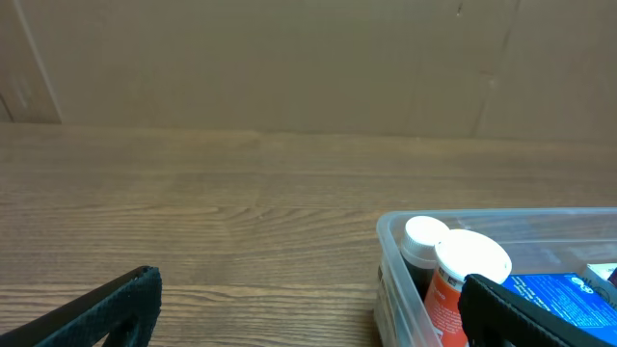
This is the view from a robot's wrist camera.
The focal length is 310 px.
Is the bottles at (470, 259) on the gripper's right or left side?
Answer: Confirmed: right.
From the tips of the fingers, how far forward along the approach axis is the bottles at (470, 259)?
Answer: The bottles at (470, 259) is 0.044 m ahead.
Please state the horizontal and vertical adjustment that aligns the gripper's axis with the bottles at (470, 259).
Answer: Go 0.077 m right and 0.029 m down.
